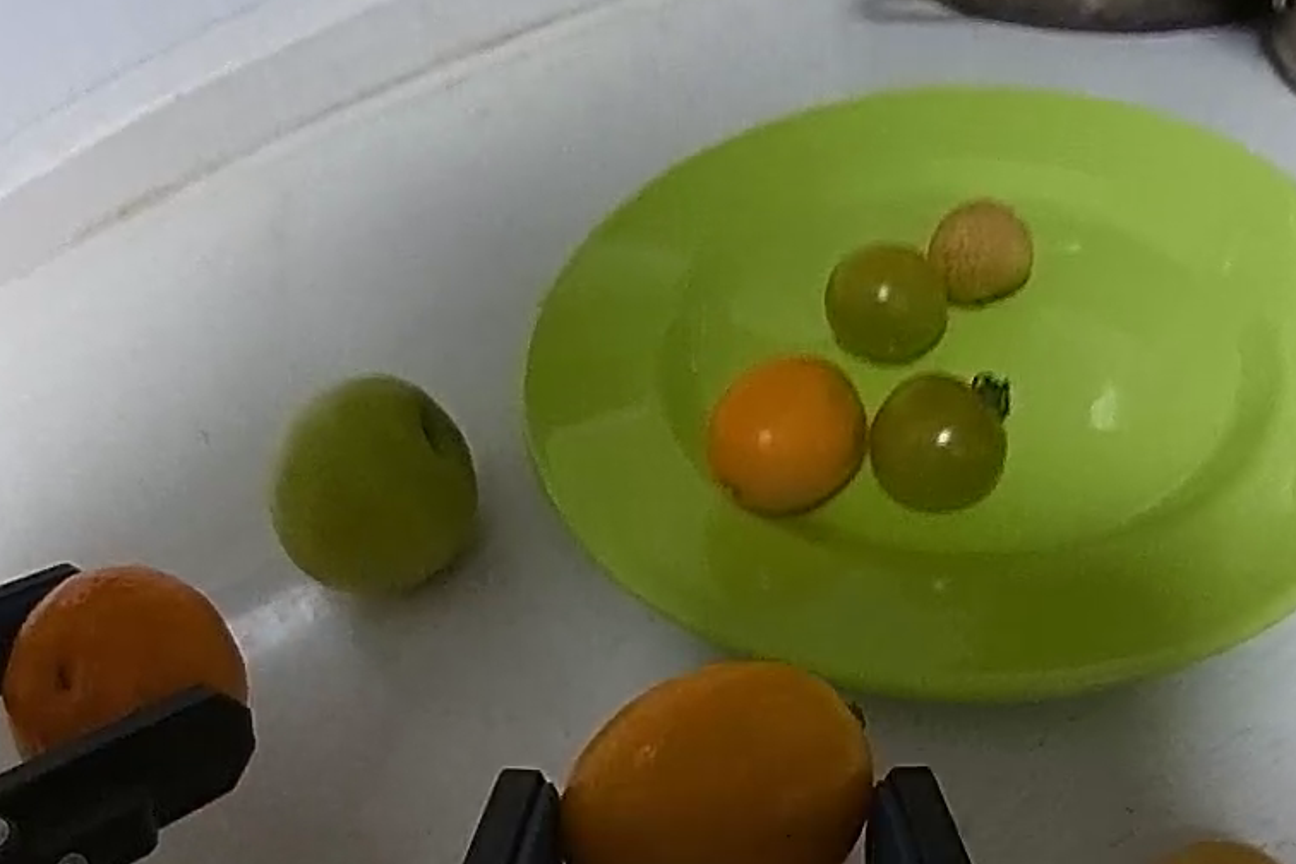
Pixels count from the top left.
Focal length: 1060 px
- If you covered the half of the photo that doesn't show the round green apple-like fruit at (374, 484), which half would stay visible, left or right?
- left
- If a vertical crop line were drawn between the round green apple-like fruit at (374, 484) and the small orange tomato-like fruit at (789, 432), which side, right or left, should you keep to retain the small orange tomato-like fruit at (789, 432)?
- right
